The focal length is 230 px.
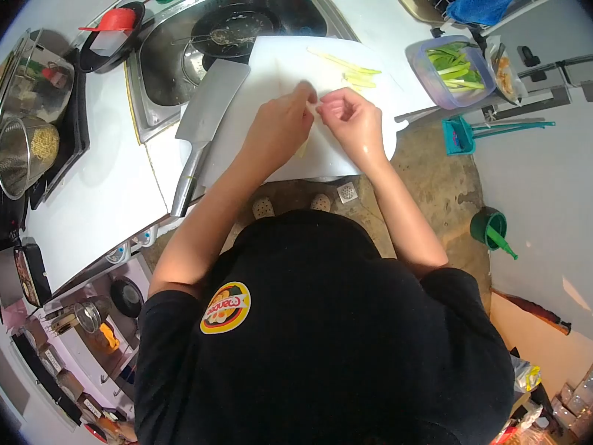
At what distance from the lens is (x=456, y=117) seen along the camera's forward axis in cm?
113.5

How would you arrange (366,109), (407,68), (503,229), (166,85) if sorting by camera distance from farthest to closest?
(503,229) > (166,85) > (407,68) > (366,109)

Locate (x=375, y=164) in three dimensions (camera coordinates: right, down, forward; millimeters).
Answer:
(102, -75, 278)

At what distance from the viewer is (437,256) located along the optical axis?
0.291 meters

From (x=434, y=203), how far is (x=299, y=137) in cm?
140.3

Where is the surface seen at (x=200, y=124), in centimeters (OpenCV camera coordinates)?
(-16.0, -16.1, 32.9)

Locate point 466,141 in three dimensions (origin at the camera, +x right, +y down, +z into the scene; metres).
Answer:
(1.156, -0.560, 1.176)

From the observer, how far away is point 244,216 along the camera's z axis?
4.128ft

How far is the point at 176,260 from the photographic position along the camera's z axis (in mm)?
260

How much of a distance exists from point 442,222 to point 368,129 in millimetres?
1432

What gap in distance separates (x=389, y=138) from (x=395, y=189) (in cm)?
13.1

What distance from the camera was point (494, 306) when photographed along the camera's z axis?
141.2 centimetres

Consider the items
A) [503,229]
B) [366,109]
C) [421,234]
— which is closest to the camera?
[366,109]

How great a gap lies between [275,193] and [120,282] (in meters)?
1.217

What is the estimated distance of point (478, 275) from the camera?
1.440 meters

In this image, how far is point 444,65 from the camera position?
0.321 m

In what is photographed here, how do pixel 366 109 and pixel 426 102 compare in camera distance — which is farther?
pixel 426 102

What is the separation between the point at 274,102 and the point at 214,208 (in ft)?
0.478

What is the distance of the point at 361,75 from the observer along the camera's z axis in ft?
1.101

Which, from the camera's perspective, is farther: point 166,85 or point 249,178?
point 166,85

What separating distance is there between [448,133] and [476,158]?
0.301 m

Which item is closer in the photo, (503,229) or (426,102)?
(426,102)

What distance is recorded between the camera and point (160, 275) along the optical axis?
10.20 inches
